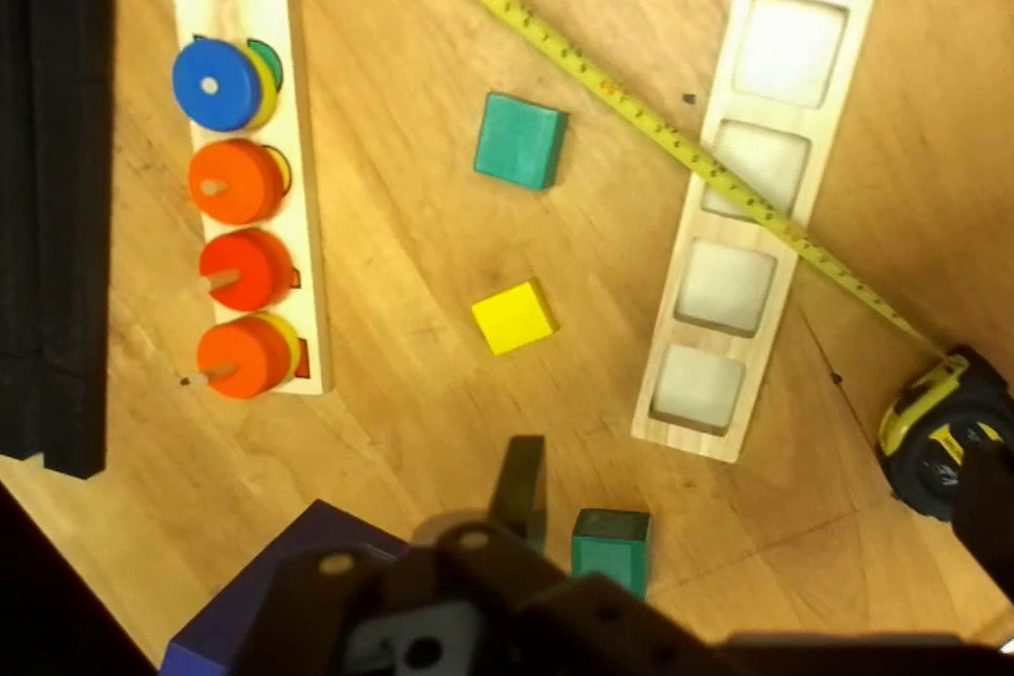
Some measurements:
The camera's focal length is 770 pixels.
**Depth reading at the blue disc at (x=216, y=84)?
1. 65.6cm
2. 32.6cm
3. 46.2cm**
2

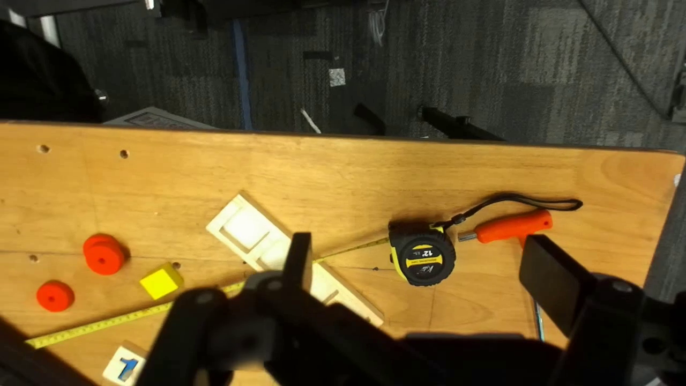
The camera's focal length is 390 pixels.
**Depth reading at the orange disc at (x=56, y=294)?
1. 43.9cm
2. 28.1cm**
1

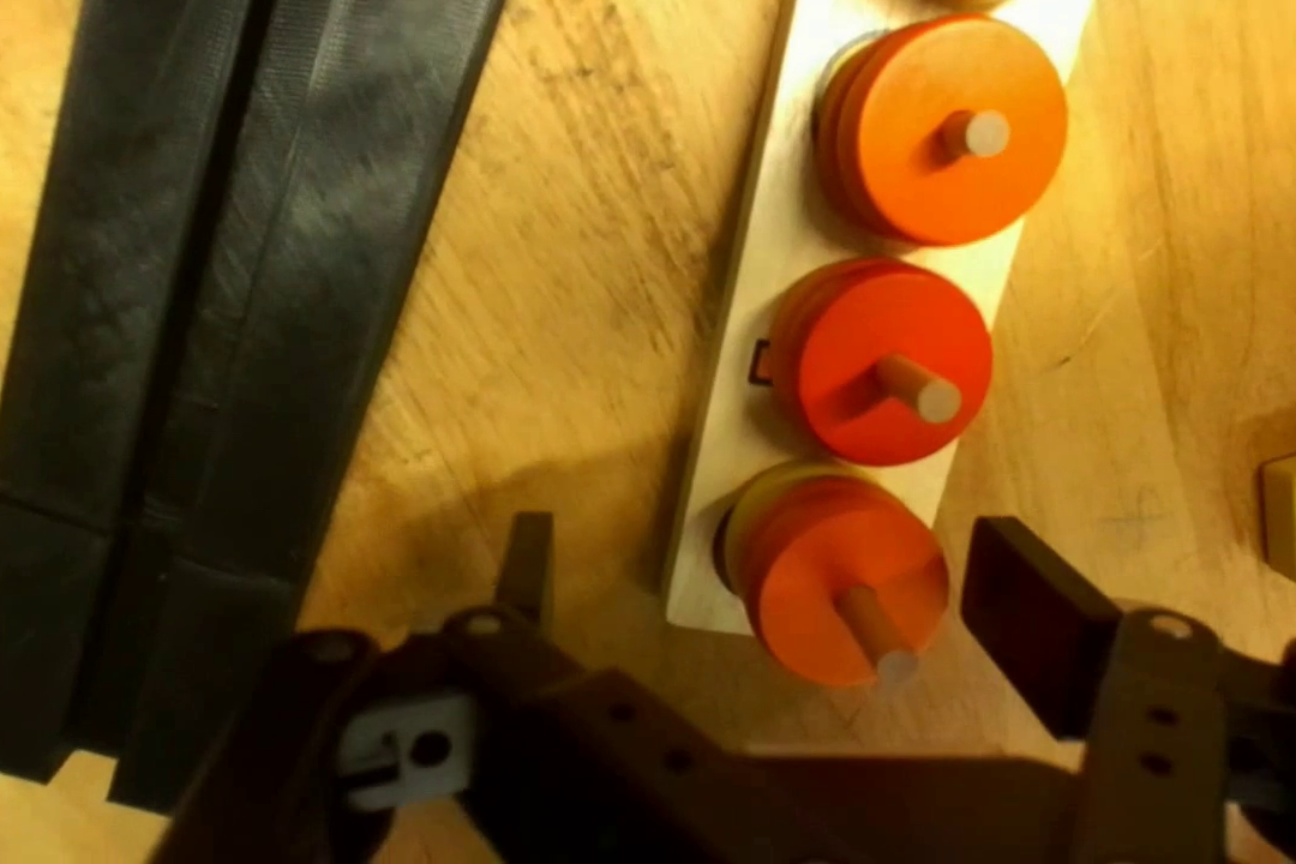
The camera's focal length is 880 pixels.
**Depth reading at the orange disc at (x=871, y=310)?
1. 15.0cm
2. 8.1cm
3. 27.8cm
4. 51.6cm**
1

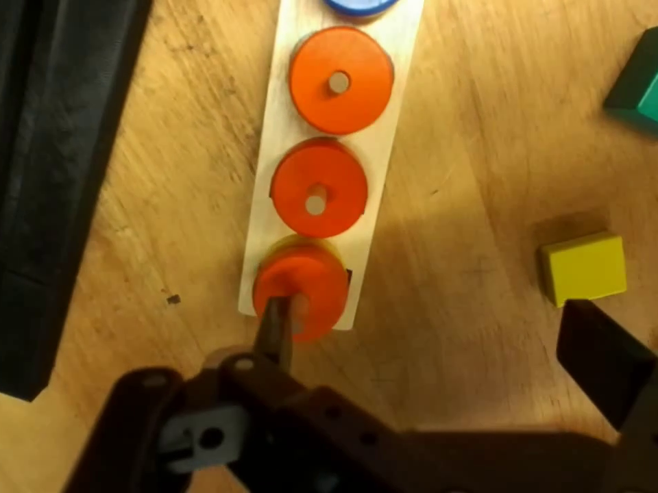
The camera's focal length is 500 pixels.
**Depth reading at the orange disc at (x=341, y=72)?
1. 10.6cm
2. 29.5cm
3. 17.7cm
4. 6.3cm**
3

